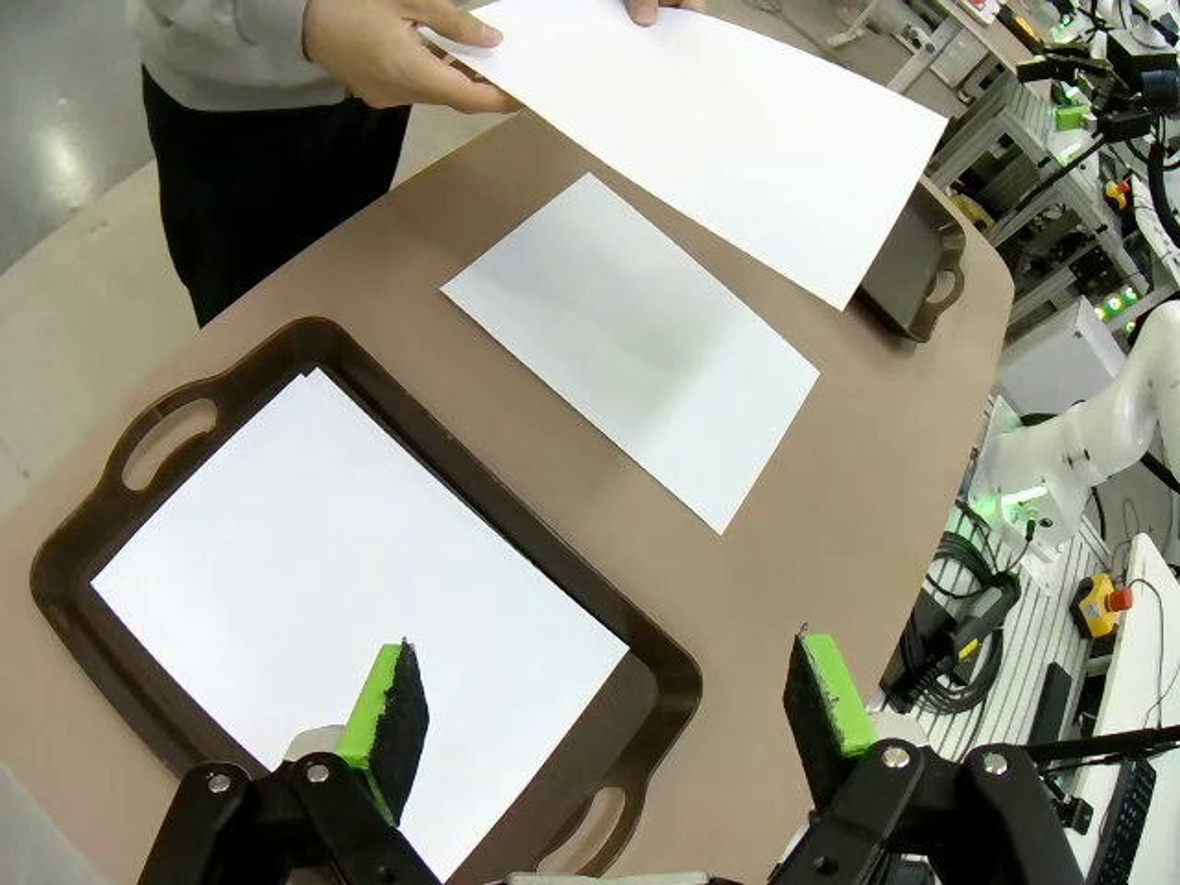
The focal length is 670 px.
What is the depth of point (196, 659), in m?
0.351
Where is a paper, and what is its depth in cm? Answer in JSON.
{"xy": [587, 294], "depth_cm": 55.1}
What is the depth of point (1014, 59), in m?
1.476
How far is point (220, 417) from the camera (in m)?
0.406
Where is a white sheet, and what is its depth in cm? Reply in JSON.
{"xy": [314, 548], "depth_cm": 40.2}
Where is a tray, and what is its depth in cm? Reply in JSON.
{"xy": [637, 714], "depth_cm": 43.8}
